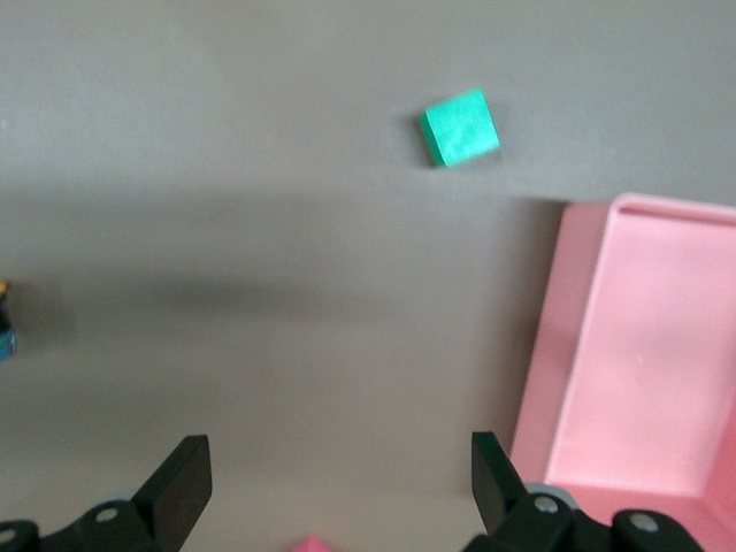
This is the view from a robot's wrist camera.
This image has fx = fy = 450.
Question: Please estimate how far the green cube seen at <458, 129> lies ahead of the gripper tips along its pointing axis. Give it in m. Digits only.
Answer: 0.214

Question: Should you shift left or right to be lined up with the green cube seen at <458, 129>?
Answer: right

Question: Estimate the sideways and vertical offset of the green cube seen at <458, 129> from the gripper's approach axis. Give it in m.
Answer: right 0.084 / up 0.156

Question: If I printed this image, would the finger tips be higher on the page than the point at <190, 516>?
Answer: yes

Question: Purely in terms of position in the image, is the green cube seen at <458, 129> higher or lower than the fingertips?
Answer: higher

